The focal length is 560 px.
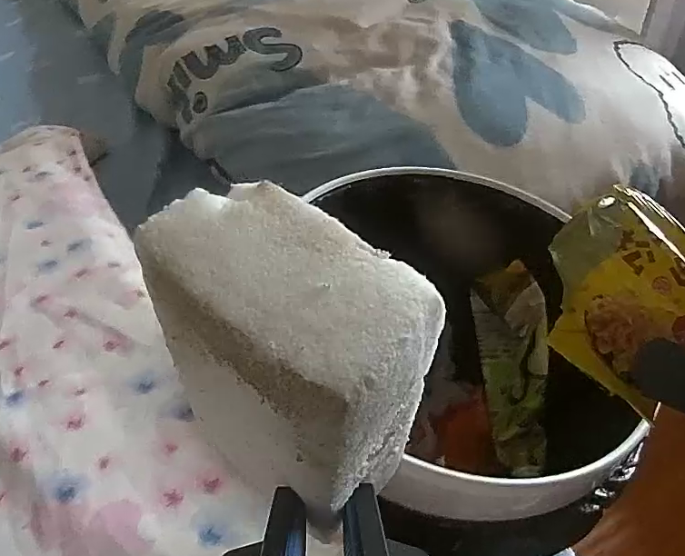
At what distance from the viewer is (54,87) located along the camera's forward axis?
668 millimetres

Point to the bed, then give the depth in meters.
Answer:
[223,521], 0.176 meters

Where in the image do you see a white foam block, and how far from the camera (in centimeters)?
(295, 345), 7.3 centimeters

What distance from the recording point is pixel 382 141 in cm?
35.9

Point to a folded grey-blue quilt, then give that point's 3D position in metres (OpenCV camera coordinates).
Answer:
(400, 36), at (0.048, -0.198, 0.428)

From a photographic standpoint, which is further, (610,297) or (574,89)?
(574,89)

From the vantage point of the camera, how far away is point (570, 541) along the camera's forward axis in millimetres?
209

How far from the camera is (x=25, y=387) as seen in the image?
21.1 cm

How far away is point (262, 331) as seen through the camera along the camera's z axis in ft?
0.246

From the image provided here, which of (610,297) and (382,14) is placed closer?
(610,297)

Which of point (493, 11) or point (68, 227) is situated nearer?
point (68, 227)

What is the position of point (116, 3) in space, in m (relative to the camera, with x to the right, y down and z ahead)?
(-0.326, -0.423, 0.721)

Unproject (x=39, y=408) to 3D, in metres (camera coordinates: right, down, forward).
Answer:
(-0.125, 0.051, 0.203)

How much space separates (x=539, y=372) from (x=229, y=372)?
247mm

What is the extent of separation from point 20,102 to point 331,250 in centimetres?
73.4

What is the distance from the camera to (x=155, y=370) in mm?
225

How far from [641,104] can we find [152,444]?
47.7cm

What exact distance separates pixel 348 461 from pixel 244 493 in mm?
121

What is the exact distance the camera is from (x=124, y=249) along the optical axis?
0.980 ft

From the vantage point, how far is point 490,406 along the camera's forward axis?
30.4 centimetres
